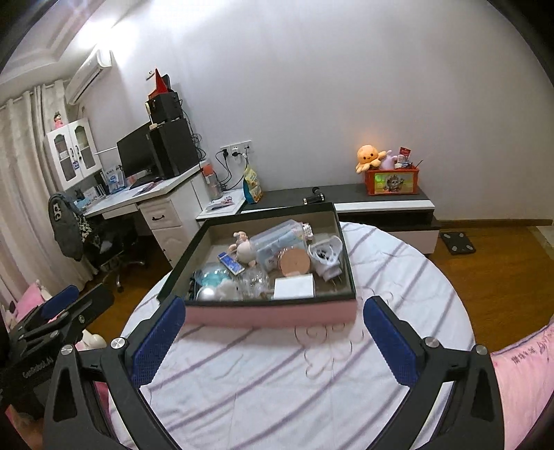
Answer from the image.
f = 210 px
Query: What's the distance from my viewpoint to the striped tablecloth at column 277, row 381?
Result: 20.5 cm
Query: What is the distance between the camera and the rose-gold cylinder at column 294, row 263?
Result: 29.3 cm
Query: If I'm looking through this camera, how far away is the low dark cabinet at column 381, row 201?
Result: 108.9 cm
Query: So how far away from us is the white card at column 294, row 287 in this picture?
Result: 25.6 cm
